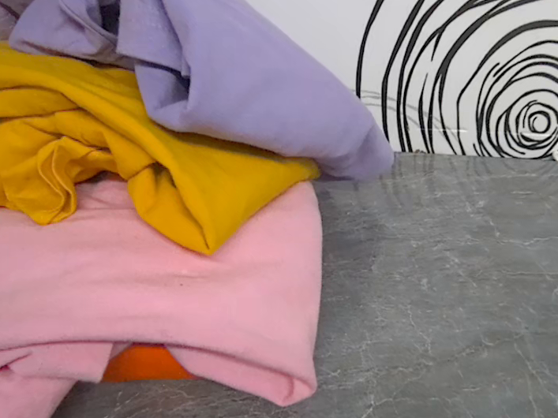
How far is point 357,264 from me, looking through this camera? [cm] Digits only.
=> 33.2
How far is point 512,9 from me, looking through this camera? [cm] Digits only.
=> 42.9
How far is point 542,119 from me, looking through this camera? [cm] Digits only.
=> 46.2
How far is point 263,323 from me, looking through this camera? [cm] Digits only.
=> 23.5
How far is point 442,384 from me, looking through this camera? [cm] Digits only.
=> 25.2
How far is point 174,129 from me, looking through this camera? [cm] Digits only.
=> 23.5
